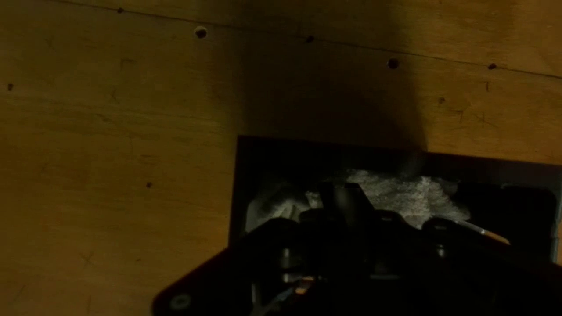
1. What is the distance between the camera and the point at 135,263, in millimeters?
Approx. 274 mm.
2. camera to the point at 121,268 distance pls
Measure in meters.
Approx. 0.274 m.
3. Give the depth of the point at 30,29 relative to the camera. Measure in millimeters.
Approx. 270 mm.
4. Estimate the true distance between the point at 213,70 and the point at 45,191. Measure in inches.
Approx. 6.9 in.
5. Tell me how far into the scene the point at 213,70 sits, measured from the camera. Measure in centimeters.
Approx. 26.5 cm.
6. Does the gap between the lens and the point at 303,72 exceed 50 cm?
No.
